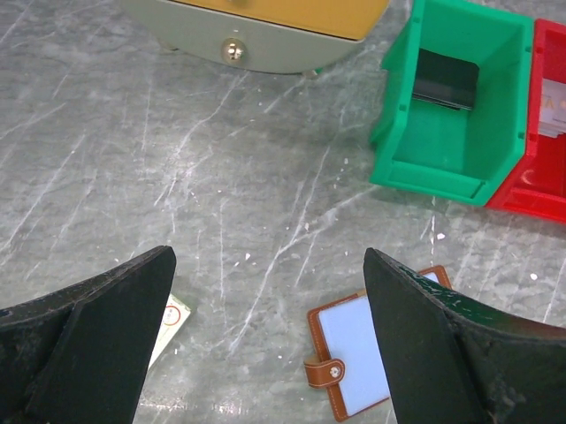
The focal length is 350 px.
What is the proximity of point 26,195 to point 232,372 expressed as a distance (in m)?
0.27

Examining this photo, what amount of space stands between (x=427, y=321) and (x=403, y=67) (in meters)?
0.28

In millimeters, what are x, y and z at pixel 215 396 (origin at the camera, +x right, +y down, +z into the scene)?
(-63, 171, 323)

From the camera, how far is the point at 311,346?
338 mm

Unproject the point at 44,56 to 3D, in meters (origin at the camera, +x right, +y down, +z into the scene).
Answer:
(-0.250, -0.167, 0.360)

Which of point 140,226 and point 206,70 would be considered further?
point 206,70

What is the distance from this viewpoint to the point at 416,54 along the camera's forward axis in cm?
31.1

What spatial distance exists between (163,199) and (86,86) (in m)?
0.15

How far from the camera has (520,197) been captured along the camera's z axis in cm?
33.5

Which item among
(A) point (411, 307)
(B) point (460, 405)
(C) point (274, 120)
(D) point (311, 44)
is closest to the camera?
(B) point (460, 405)

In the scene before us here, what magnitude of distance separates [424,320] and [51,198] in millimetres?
364

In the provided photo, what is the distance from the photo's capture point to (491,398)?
65 millimetres

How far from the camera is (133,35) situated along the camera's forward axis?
1.222ft

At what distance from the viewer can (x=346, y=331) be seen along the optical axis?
1.060 ft

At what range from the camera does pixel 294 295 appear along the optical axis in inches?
13.56

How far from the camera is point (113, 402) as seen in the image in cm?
10.1

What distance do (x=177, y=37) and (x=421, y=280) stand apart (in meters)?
0.32

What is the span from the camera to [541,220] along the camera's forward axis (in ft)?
1.25

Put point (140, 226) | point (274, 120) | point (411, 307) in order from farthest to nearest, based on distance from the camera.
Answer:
point (274, 120) → point (140, 226) → point (411, 307)

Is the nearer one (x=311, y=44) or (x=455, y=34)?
(x=311, y=44)

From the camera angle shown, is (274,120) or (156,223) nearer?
(156,223)

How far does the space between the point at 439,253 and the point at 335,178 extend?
136 mm

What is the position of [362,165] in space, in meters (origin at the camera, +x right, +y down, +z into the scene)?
(0.086, -0.052, 0.373)
